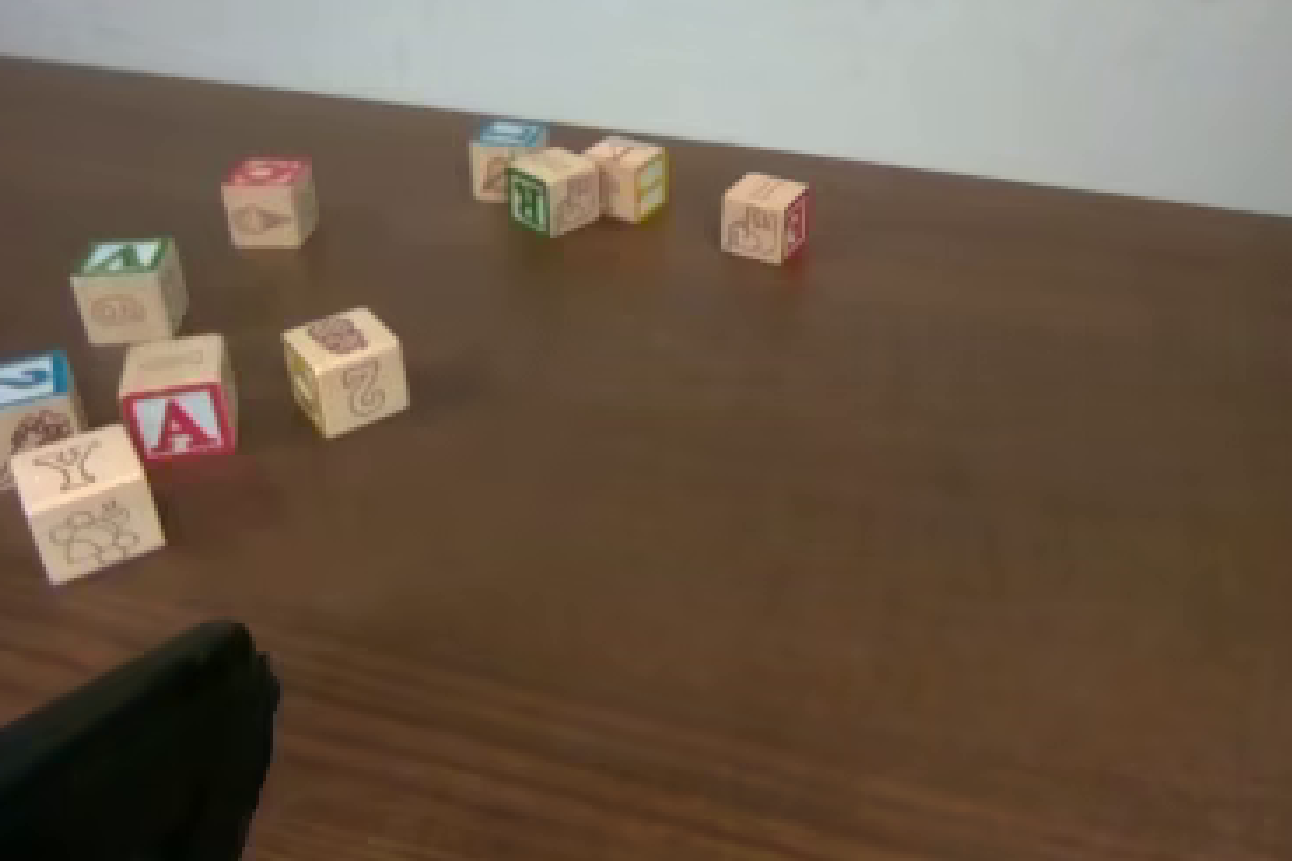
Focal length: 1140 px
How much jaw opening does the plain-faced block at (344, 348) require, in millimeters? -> About 39 millimeters across.
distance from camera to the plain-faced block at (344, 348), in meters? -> It's 0.390 meters away.
